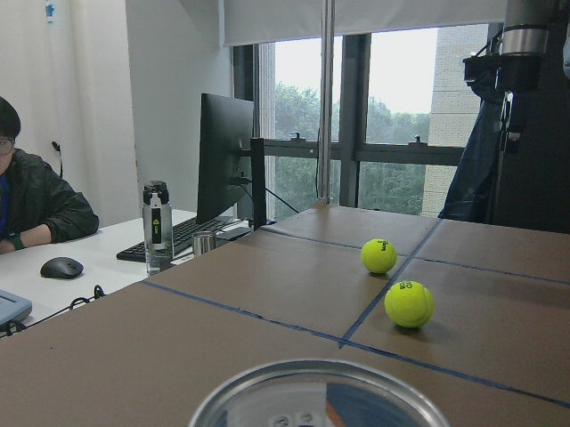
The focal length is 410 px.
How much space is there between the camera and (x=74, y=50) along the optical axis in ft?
7.53

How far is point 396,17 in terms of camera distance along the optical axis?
229.9cm

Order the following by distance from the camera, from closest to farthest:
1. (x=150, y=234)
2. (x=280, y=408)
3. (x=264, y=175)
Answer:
(x=280, y=408) → (x=150, y=234) → (x=264, y=175)

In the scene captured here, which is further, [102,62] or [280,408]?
[102,62]

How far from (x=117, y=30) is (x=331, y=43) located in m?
1.42

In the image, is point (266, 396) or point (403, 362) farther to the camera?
point (403, 362)

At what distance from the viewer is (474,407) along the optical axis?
435mm

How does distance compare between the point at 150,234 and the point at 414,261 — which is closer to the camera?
the point at 414,261

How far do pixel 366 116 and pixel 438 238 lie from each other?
6.232 feet

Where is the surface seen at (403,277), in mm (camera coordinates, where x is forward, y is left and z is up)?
(793, -226, -117)

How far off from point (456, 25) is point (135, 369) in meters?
2.35

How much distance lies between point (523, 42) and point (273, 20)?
7.387 ft

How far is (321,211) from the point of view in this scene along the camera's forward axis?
4.348 ft

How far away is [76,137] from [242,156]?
1.59m

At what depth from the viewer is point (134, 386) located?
464mm

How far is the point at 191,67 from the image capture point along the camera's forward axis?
2609 millimetres

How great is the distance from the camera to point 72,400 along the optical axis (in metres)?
0.44

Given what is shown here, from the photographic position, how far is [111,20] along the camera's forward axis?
217.0cm

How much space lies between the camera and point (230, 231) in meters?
1.37

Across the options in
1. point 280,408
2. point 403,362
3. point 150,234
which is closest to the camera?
point 280,408

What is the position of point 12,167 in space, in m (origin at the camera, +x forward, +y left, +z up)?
(1.295, 0.858, 0.152)

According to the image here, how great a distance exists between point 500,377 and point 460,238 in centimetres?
60.3

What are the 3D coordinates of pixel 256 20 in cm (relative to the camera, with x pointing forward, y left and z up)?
(270.5, 18.6, 127.6)
